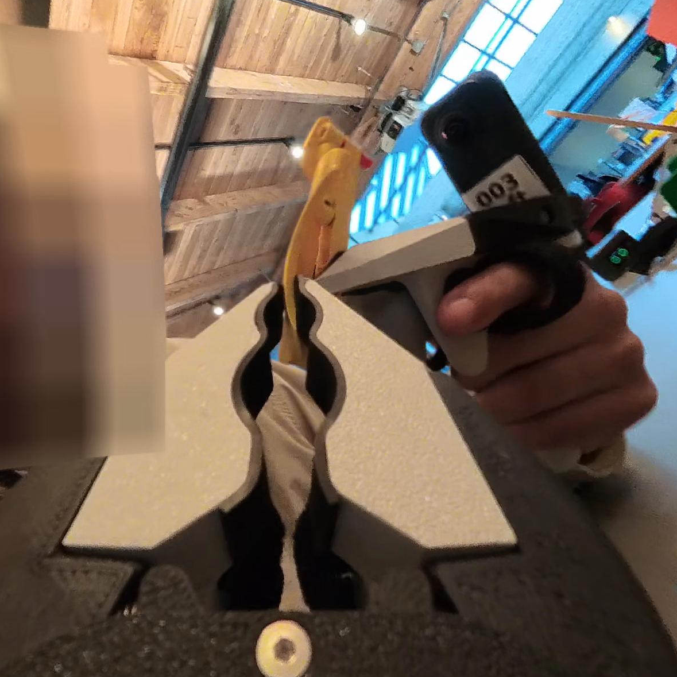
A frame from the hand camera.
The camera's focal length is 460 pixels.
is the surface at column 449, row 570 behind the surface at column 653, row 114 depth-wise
No
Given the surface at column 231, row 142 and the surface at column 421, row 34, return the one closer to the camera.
surface at column 231, row 142
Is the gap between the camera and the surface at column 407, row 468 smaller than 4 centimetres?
No
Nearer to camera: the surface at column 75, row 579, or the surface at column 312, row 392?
surface at column 75, row 579
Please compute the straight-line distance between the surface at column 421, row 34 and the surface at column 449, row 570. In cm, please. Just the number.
579.7
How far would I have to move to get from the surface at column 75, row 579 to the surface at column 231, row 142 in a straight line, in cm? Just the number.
464.5
